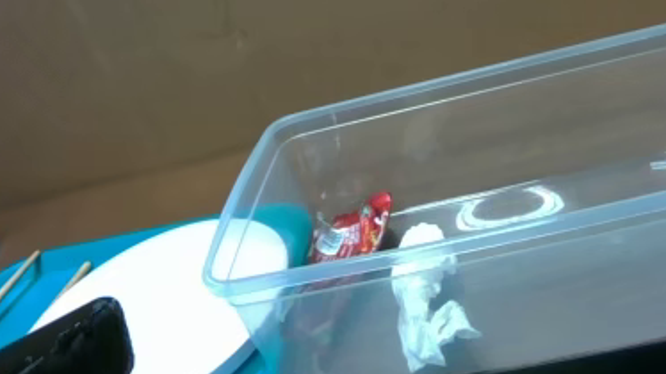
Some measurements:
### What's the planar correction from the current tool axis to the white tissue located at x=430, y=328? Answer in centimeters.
1.3 cm to the right, then 14.4 cm down

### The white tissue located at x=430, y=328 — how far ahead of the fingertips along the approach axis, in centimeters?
14.7 cm

